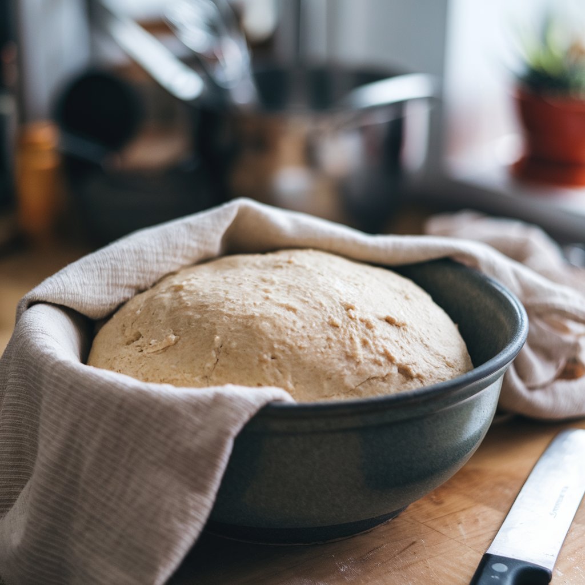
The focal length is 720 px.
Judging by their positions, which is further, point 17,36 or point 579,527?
point 17,36

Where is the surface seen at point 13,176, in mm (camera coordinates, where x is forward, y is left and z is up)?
(1259, 488, 203)

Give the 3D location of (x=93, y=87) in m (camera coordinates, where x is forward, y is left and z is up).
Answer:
(1.33, 0.37, 0.38)

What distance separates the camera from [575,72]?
4.00 feet

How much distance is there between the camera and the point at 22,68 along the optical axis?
4.81 ft

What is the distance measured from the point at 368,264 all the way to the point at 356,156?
0.47m

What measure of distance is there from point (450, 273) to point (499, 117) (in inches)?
43.7

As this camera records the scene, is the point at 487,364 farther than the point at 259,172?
No

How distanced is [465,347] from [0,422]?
1.13 ft

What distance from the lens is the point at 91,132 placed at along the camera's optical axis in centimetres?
135

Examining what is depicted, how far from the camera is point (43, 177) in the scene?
1290 millimetres

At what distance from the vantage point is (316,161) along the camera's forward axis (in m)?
1.06

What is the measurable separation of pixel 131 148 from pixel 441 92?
65 centimetres

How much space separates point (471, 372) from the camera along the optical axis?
1.39 ft

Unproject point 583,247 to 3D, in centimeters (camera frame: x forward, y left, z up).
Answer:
(118, -48, 7)

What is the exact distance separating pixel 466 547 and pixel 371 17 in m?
1.34

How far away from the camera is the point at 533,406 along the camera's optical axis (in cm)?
63

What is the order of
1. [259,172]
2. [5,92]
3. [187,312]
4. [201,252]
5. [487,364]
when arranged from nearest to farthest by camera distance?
[487,364], [187,312], [201,252], [259,172], [5,92]

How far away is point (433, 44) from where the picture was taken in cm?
149

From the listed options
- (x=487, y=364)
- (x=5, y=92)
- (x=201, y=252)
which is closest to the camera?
(x=487, y=364)

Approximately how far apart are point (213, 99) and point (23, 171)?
1.21ft

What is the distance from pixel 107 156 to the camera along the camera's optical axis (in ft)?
4.35

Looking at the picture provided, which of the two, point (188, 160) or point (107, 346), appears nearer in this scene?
point (107, 346)
